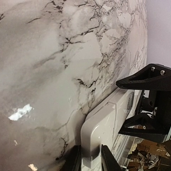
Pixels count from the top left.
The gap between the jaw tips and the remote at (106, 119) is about 0.03 meters.
